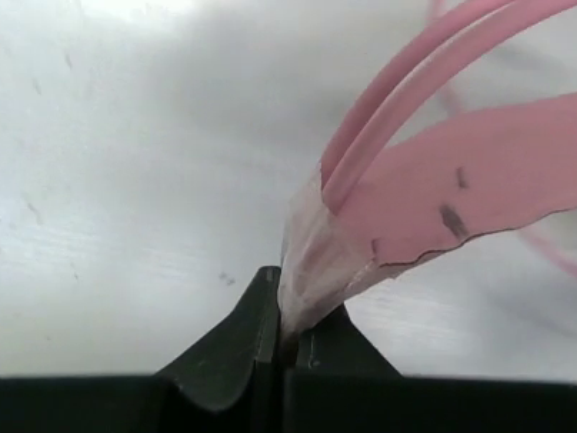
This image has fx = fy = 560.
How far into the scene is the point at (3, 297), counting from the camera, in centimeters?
28.5 centimeters

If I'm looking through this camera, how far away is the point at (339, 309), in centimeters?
11.1 centimeters

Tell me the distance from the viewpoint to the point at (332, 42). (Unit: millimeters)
268 millimeters

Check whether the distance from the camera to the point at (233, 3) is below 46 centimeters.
yes

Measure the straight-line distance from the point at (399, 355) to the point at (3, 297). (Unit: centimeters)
21.5 centimeters

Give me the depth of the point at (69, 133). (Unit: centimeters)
26.5 centimeters

